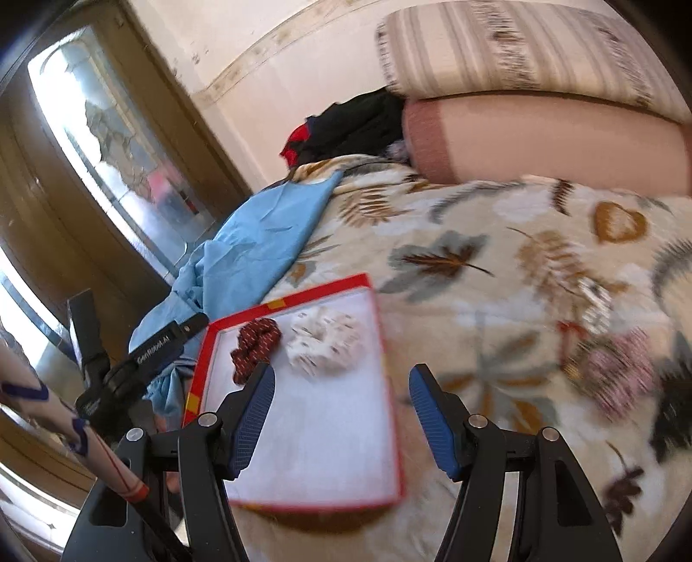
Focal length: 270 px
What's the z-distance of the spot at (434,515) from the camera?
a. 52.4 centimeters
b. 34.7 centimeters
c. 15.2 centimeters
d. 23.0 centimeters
c. 15.2 centimeters
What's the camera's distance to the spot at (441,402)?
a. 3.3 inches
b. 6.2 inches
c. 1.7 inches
a. 3.3 inches
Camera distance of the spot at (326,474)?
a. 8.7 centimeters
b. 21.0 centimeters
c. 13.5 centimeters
b. 21.0 centimeters
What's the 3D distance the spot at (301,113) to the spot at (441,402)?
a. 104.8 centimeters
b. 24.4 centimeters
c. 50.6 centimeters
a. 104.8 centimeters
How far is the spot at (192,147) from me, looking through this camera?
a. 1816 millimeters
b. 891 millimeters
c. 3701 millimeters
b. 891 millimeters
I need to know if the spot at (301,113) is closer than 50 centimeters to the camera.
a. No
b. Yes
a. No
